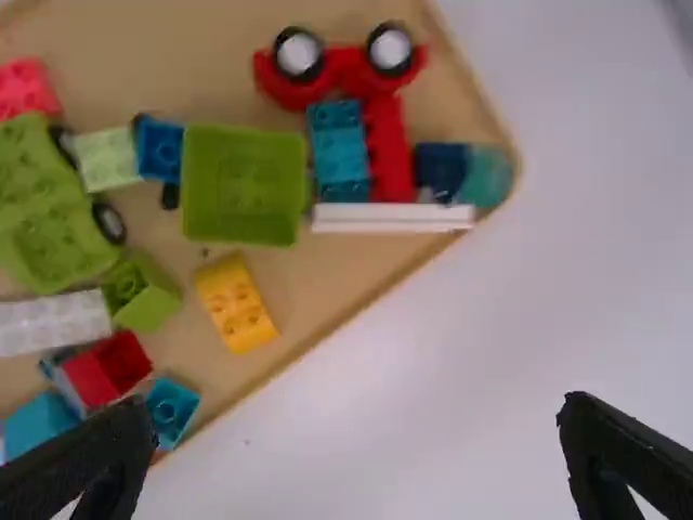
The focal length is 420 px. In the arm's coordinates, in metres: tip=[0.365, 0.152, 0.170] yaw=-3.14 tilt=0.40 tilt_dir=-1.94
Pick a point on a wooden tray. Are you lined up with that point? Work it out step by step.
Wooden tray: pixel (325, 283)
Where the gripper would land: (313, 289)
Error right in the image: about 0.008 m
Error up in the image: about 0.004 m
Image right, in the arm's axes = (cos(yaw), sin(yaw)) = (cos(-3.14), sin(-3.14)) = (-1.000, -0.002)
Image up, in the arm's axes = (-sin(yaw), cos(yaw)) = (0.002, -1.000)
Move = error right * image right + error up * image up = 0.008 * (-1.000, -0.002) + 0.004 * (0.002, -1.000) = (-0.008, -0.004) m
Goal = tip + move = (0.365, 0.152) + (-0.008, -0.004) = (0.357, 0.148) m
Distance to move = sqrt((-0.008)^2 + (-0.004)^2) = 0.009 m
Lined up (within 0.02 m)? 0.009 < 0.02, so yes
